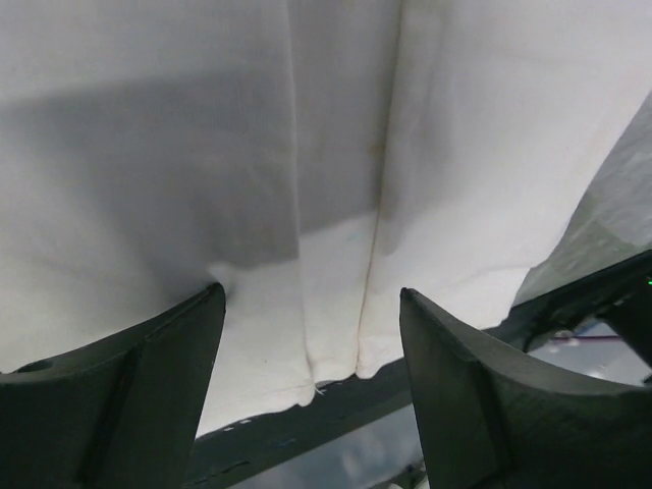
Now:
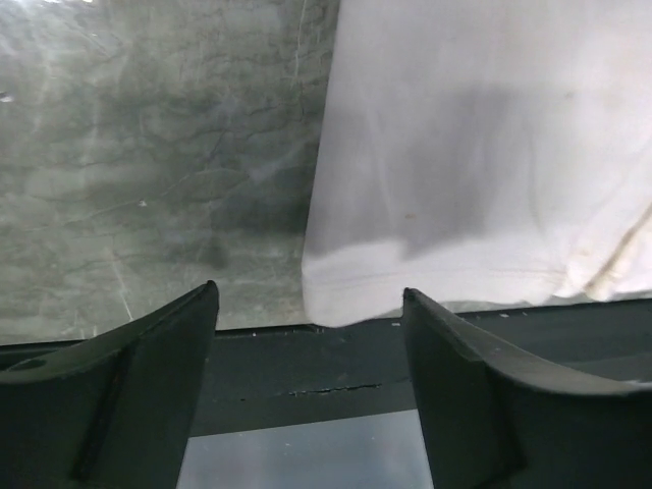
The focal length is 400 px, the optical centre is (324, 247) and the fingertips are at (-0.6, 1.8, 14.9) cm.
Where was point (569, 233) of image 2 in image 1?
[302, 355]
